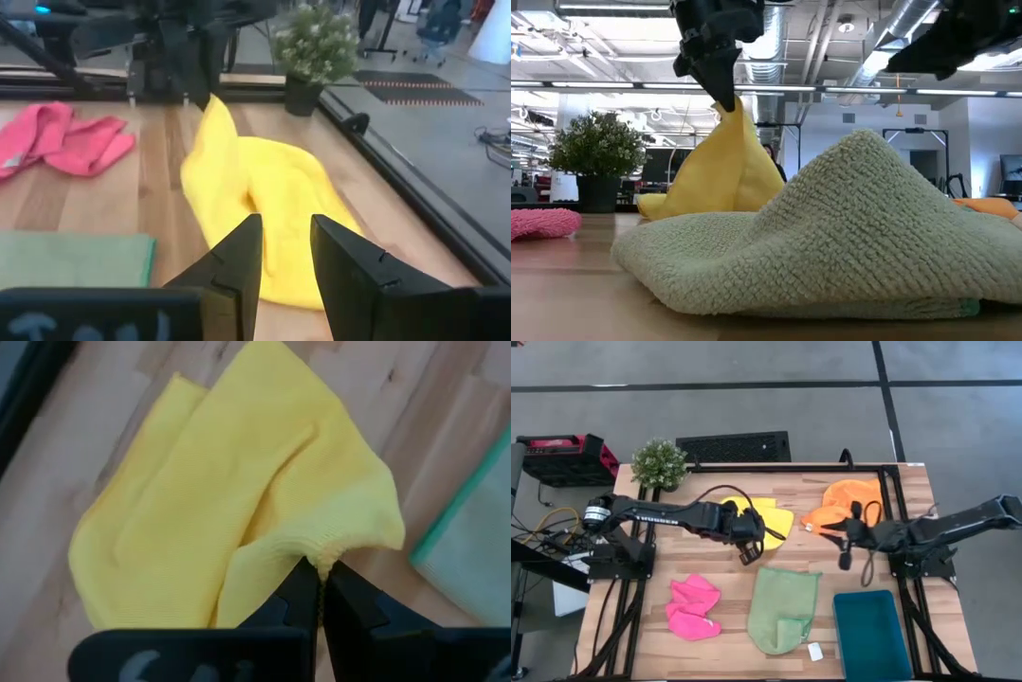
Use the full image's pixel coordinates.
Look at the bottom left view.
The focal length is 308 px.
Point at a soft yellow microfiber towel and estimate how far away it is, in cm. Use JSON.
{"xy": [237, 503], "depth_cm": 25.3}
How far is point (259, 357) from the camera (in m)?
0.27
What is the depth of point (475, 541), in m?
0.24
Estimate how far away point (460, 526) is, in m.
0.24
